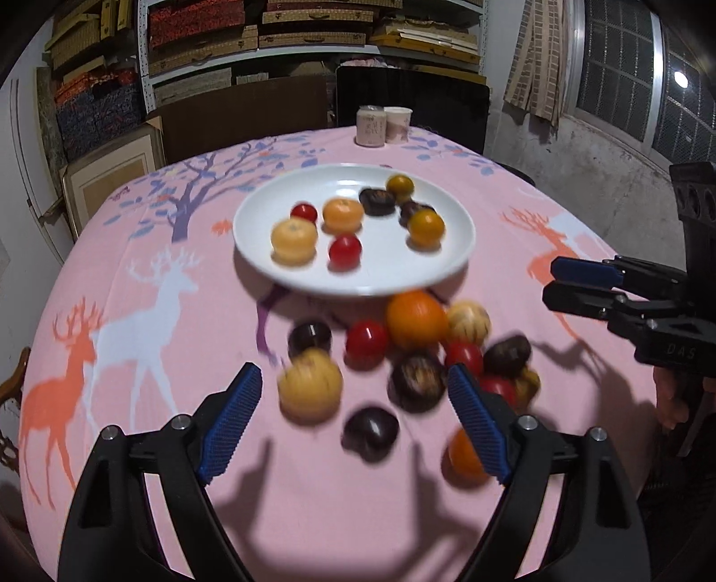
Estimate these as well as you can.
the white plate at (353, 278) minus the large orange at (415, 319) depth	6.8 centimeters
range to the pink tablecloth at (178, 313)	21.7 centimeters
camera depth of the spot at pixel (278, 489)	13.0 centimeters
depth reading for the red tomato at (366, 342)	18.2 centimeters
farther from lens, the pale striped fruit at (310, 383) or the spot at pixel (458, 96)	the spot at pixel (458, 96)
